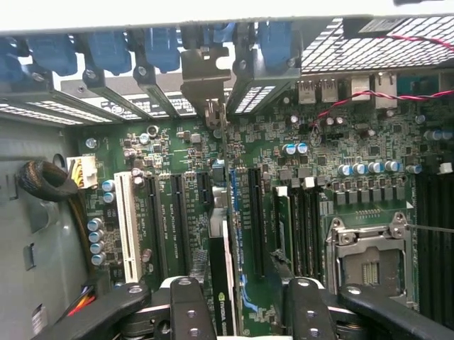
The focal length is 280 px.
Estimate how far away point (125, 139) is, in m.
0.220
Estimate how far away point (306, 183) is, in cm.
21.2
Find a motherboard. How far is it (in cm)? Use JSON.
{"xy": [340, 142], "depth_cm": 23.0}
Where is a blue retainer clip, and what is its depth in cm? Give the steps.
Location: (159, 47)
Edge pixels: (145, 50), (177, 49)
Size in the image = √((177 − 145)² + (50 − 49)²) = 32 px
True size ≈ 1.2 cm
Distance = focal length × true size / size in the image = 280 × 1.2 / 32 = 10.5 cm
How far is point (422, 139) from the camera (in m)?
0.235
